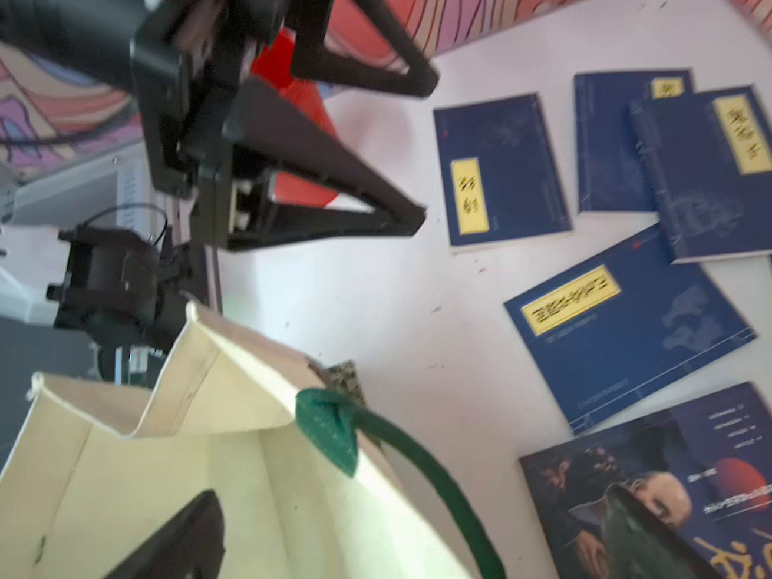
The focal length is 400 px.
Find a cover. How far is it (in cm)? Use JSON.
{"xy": [731, 204], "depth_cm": 40.8}
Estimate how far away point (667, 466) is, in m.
0.35
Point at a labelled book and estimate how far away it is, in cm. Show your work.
Location: (629, 319)
Endpoints: (538, 369), (708, 278)
Apparent size = sqrt((708 - 538)**2 + (369 - 278)**2) = 193 px
Physical size ~ 19.2 cm
Depth = focal length * physical size / apparent size = 400 * 19.2 / 193 = 39.8 cm
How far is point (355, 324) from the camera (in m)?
0.43
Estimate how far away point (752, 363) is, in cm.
36.6
